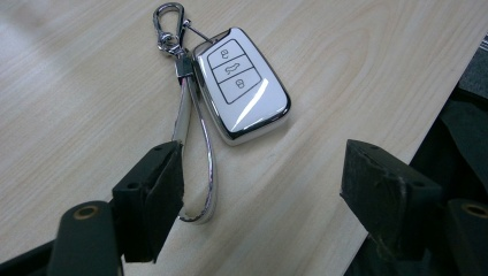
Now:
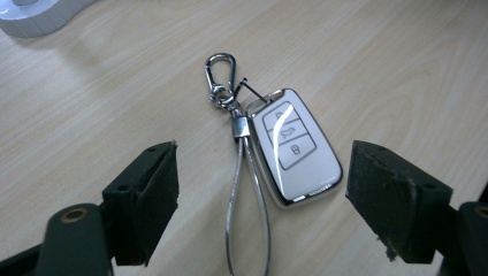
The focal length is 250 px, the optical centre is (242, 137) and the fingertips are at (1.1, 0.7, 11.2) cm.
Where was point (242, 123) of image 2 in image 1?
[186, 63]
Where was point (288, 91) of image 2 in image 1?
[234, 29]
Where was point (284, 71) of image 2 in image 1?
[236, 16]
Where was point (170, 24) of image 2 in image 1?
out of view
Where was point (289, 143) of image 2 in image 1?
[234, 78]
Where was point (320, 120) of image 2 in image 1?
[272, 58]
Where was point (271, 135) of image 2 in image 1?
[215, 72]
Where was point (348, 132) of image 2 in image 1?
[302, 68]
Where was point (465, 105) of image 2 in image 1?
[424, 32]
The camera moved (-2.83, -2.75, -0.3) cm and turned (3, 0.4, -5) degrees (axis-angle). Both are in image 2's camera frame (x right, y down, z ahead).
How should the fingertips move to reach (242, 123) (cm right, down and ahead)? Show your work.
Match in image 1: (186, 63)
Lens distortion: small
Corrected for the turn = (186, 63) rotated by (-3, -0.4, 5) degrees = (191, 72)
Shift in x = 191 - 242 = -51 px
Pixels from centre = 191 - 242 = -51 px
Depth = (focal length × move right - pixels from centre × move ahead) / shift = (250 × (-2.83) - (-51) × (-0.3)) / (-51) = (-707.5 - 15.3) / (-51) = -722.8 / (-51) = 14.2 cm
Right of the camera = (x - centre x) × depth / focal length = (242 - 242) × 14.2 / 250 = 0.0 cm
Down from the camera = (y - centre y) × depth / focal length = (123 - 137) × 14.2 / 250 = -0.8 cm
From the fingertips = (right, down, depth) - fingertips = (0.0, -0.8, 14.2) - (1.1, 0.7, 11.2) = (-1.1, -1.5, 3.0) cm
Between the fingers? no
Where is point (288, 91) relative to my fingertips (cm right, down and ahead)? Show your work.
Match in image 1: (234, 29)
Lens distortion: small
Corrected for the turn = (234, 29) rotated by (-3, -0.4, 5) degrees = (241, 44)
Shift in x = 241 - 288 = -47 px
Pixels from centre = 241 - 242 = -1 px
Depth = (focal length × move right - pixels from centre × move ahead) / shift = (250 × (-2.83) - (-1) × (-0.3)) / (-47) = (-707.5 - 0.3) / (-47) = -707.8 / (-47) = 15.1 cm
Right of the camera = (x - centre x) × depth / focal length = (288 - 242) × 15.1 / 250 = 2.8 cm
Down from the camera = (y - centre y) × depth / focal length = (91 - 137) × 15.1 / 250 = -2.8 cm
From the fingertips = (right, down, depth) - fingertips = (2.8, -2.8, 15.1) - (1.1, 0.7, 11.2) = (1.7, -3.5, 3.9) cm
Between the fingers? no
